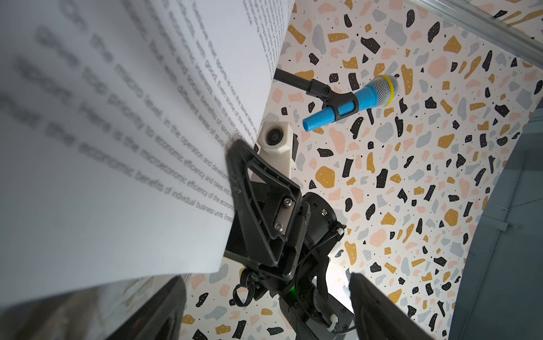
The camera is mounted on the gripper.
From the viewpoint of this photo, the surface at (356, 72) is 50.9 cm away.
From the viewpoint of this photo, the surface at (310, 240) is 23.1 cm away.
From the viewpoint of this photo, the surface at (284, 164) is 20.7 cm away.
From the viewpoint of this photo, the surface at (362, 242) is 59.2 cm away.
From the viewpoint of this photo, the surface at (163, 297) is 7.7 cm away.
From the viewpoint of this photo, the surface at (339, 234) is 24.7 cm away.
